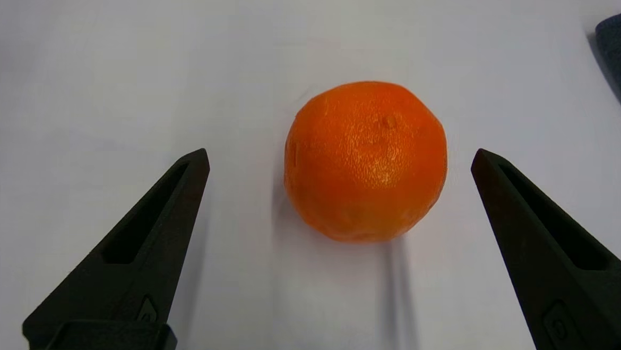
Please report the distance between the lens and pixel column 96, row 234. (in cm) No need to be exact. approx. 18 cm
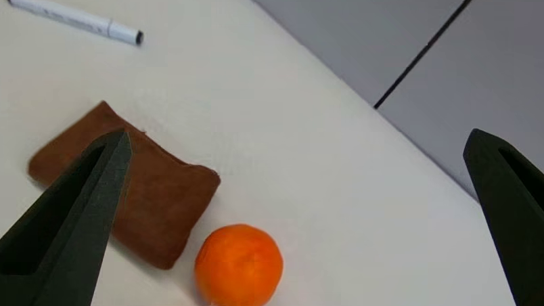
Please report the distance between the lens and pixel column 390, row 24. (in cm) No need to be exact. approx. 47 cm
